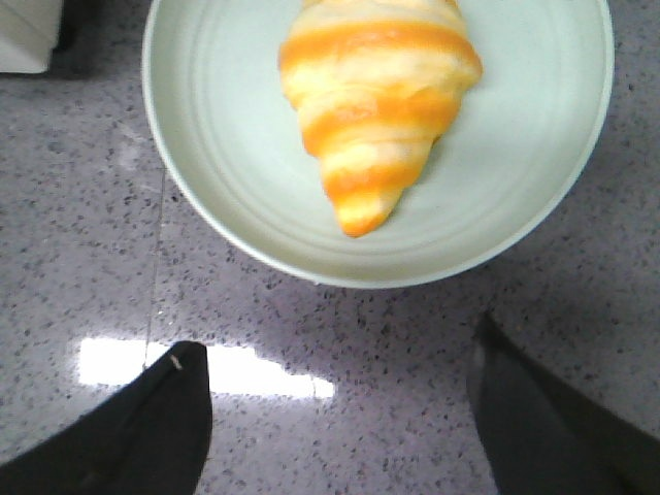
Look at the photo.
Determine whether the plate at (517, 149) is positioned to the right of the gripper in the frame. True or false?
True

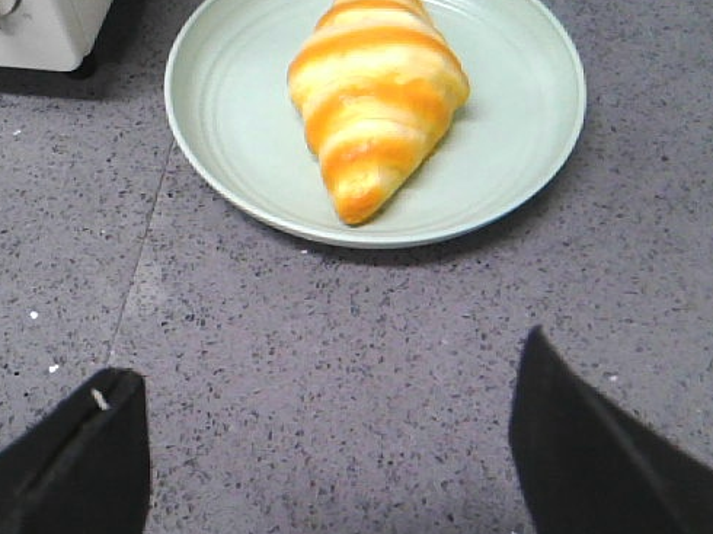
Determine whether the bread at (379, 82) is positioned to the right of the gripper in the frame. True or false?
True

